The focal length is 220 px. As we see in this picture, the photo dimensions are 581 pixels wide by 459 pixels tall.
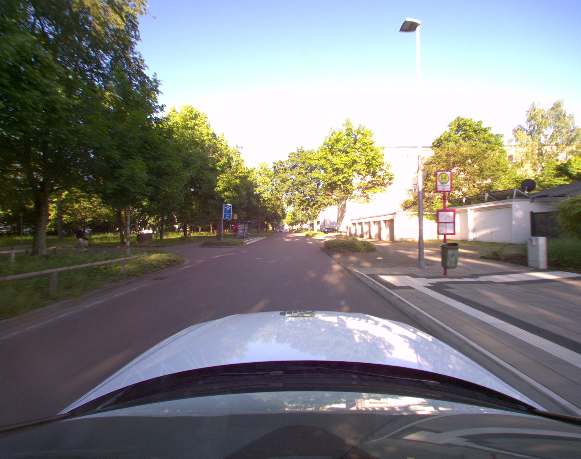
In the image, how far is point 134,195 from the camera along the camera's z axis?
25.2 feet

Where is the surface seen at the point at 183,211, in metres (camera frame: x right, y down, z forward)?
(-10.45, -1.57, 20.50)

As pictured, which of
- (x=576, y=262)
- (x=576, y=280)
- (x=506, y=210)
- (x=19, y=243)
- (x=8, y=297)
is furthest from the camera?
(x=19, y=243)

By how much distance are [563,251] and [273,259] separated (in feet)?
34.3

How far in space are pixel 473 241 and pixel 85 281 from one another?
19930 millimetres

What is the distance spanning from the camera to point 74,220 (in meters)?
30.9

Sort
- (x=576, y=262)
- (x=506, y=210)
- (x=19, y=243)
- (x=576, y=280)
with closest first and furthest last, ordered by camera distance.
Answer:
(x=576, y=280) → (x=576, y=262) → (x=506, y=210) → (x=19, y=243)

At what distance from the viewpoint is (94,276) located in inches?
256

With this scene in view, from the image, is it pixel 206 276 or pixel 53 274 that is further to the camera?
pixel 206 276

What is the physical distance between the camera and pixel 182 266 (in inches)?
398

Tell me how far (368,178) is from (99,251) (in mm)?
20380

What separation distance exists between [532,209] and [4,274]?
21.7m

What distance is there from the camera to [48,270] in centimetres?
589

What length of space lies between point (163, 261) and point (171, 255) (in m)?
0.94

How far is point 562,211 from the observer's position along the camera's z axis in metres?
8.58

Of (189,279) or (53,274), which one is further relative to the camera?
(189,279)

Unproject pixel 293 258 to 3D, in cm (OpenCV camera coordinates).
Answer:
(-6, 161, 1189)

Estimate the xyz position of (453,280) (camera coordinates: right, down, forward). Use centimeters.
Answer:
(434, 142, 595)

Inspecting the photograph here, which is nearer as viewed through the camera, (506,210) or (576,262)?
(576,262)

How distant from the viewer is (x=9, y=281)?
16.4ft

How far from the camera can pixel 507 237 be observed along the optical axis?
1277 cm

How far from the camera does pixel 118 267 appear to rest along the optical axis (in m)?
7.30

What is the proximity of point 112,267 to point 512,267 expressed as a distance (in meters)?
13.2
